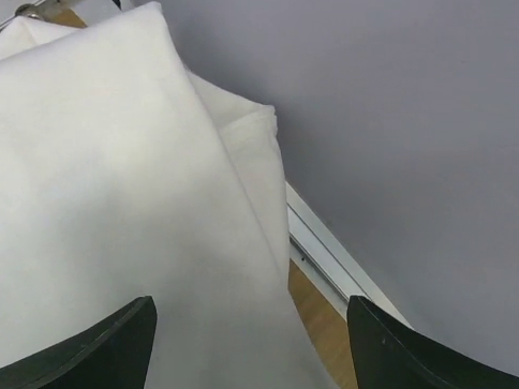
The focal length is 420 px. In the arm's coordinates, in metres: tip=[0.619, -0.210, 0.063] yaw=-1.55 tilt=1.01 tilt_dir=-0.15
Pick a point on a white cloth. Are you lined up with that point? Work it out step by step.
White cloth: pixel (93, 174)
Where the gripper would land if it went straight down: (235, 306)
Gap right in the image ~ -0.056 m
Gap up in the image ~ 0.051 m
Image right, in the arm's axes = (cos(yaw), sin(yaw)) = (cos(-1.55), sin(-1.55)) = (0.021, -1.000)
Image up, in the arm's axes = (-sin(yaw), cos(yaw)) = (1.000, 0.021)
Move = gap right * image right + gap up * image up = -0.056 * (0.021, -1.000) + 0.051 * (1.000, 0.021) = (0.050, 0.057) m
New position = tip + move = (0.619, -0.210) + (0.050, 0.057) = (0.669, -0.153) m
Distance to move = sqrt(0.050**2 + 0.057**2) = 0.076 m
Lined up (within 0.02 m)? 0.076 >= 0.02, so no
